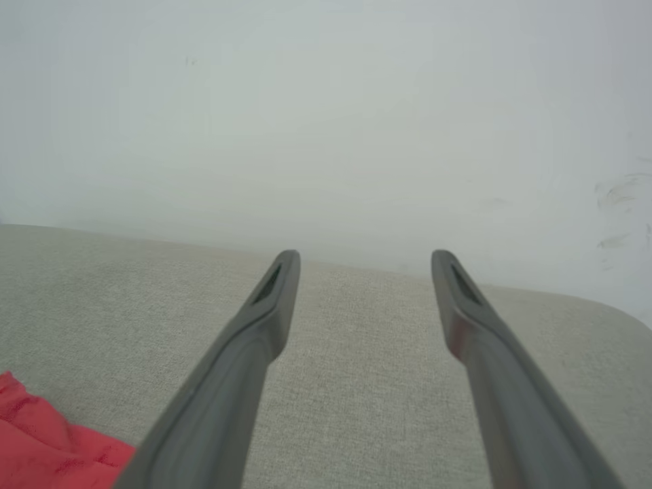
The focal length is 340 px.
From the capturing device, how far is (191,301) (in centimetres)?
39.0

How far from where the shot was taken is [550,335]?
35.2 cm

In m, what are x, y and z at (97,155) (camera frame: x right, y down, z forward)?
(-0.462, -0.182, 0.716)

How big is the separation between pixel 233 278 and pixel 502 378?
40.2cm

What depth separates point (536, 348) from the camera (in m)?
0.332

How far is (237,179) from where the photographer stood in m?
0.649

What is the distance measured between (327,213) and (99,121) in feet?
1.566

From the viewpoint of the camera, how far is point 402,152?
548mm

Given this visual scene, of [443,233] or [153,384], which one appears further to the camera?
[443,233]

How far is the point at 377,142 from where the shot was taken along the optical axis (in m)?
0.551

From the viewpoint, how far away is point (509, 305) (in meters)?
0.402

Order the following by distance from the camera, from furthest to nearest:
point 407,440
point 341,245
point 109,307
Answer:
point 341,245 > point 109,307 > point 407,440

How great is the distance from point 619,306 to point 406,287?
0.462 metres

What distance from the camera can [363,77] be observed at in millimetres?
514

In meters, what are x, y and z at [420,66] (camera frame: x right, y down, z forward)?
(0.142, -0.267, 0.485)

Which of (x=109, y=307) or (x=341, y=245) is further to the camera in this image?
(x=341, y=245)

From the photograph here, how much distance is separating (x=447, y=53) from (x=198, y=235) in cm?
57.9

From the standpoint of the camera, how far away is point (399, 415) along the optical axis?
0.264 m

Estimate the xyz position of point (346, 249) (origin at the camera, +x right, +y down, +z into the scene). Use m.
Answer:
(0.040, 0.010, 0.656)

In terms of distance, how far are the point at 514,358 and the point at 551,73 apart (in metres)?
0.543

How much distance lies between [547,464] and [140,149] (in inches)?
30.49

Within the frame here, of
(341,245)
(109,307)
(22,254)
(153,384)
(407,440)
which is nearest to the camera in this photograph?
(407,440)
